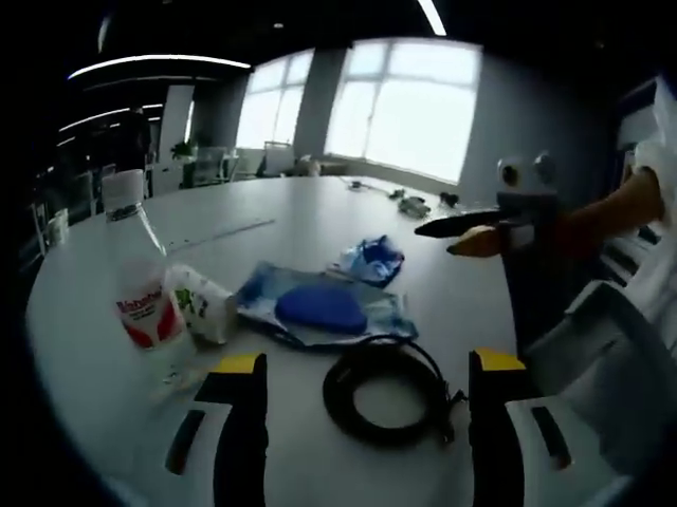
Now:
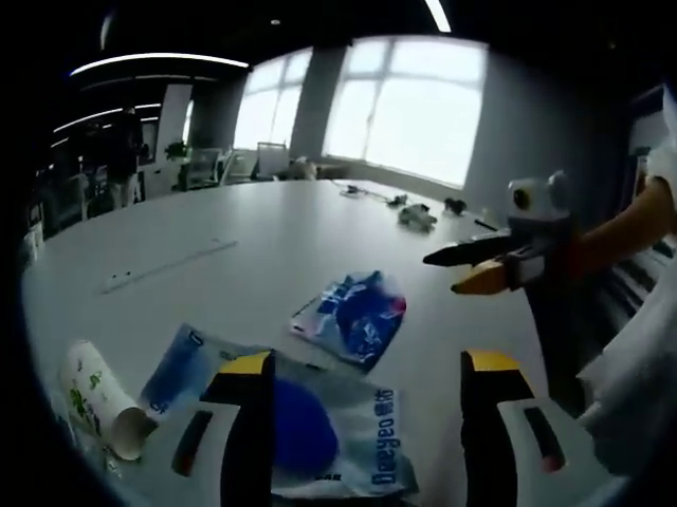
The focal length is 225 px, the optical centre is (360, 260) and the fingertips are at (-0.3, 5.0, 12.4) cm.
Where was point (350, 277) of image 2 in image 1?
[365, 241]
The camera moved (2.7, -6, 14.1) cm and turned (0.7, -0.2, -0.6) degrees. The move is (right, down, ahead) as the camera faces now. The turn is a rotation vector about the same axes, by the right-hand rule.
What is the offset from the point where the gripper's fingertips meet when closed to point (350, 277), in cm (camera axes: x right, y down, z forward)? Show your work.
Match in image 1: (365, 241)
Lens distortion: small
With the camera's turn undone = (365, 241) rotated by (-0.7, 0.2, 0.6) degrees = (366, 244)
Parallax in y = 244 - 277 = -33 px
Pixels from centre = 244 - 260 = -16 px
Depth = (focal length * move down - pixels from centre * move ahead) / parallax = (225 * (-6) - (-16) * 14.1) / (-33) = (-1350 - (-225.6)) / (-33) = -1124.4 / (-33) = 34.1 cm
Right of the camera = (x - centre x) * depth / focal length = (350 - 360) * 34.1 / 225 = -1.5 cm
Down from the camera = (y - centre y) * depth / focal length = (277 - 260) * 34.1 / 225 = 2.6 cm
From the fingertips = (right, down, depth) - fingertips = (-1.5, 2.6, 34.1) - (-0.3, 5.0, 12.4) = (-1.2, -2.4, 21.7) cm
Would closing now pinch that exact spot? no
